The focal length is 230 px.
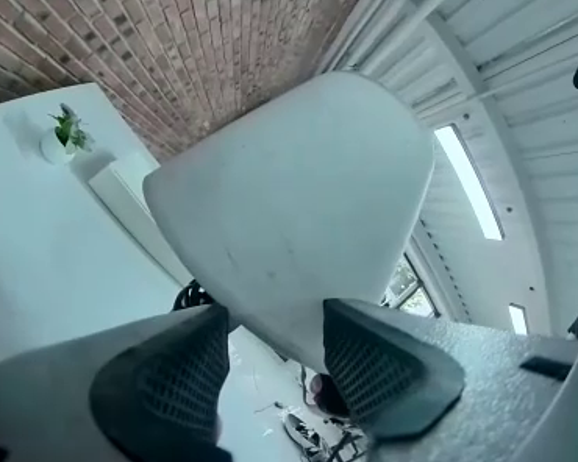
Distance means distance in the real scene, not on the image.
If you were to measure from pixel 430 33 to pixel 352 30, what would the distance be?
0.669 metres

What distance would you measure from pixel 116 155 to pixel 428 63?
2.377m

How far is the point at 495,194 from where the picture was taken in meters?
1.938

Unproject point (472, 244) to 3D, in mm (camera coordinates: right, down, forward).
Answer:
(2375, 250, 2703)

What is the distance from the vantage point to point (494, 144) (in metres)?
1.427

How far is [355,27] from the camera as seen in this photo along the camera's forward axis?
4.851ft

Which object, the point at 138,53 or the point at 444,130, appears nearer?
the point at 138,53

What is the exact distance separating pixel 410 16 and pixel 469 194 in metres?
1.505

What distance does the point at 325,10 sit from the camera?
1194mm

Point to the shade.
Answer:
(288,213)

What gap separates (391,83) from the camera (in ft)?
6.921

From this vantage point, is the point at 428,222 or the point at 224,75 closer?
the point at 224,75

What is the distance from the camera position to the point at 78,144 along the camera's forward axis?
0.279 metres

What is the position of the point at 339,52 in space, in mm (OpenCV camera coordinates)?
(519, -1698, 1853)

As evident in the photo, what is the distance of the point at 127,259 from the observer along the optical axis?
379 mm

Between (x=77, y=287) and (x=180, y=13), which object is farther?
(x=180, y=13)

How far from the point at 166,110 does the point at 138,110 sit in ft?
0.767

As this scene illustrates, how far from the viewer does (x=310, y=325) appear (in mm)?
103
